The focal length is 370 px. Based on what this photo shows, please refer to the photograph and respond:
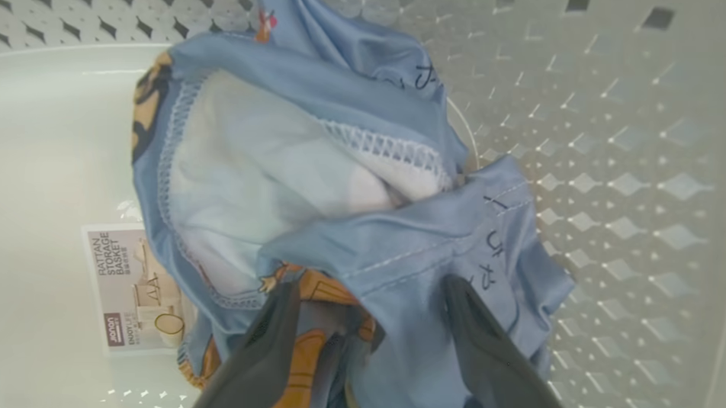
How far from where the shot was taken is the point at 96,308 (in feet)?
0.53

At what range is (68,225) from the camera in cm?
15.6

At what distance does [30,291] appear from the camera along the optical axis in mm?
157

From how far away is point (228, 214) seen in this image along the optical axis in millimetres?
115

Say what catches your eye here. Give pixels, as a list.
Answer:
- clothes (367, 206)

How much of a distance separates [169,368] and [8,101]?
5.13 inches

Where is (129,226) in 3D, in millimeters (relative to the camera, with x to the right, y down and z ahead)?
(-100, 10, 159)

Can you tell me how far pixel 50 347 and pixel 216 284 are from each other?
113 millimetres

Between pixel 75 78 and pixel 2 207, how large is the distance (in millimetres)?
62

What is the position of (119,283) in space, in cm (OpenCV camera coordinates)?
(-10.8, 3.5, 16.1)

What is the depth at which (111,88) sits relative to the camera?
0.492ft

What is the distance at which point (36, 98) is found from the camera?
14.8cm

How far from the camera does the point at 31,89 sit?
14.7 cm

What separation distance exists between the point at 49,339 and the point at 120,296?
40 millimetres

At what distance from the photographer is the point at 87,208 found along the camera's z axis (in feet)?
0.51
